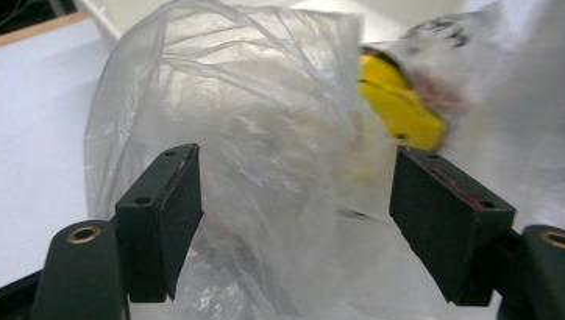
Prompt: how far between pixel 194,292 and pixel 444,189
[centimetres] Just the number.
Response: 15.2

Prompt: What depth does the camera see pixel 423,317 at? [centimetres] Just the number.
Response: 19.3

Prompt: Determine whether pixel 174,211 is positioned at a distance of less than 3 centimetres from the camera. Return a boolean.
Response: false

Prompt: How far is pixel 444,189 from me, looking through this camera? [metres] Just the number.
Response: 0.081

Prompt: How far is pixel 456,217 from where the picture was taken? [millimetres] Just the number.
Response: 77

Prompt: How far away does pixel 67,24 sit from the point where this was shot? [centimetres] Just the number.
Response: 35.3

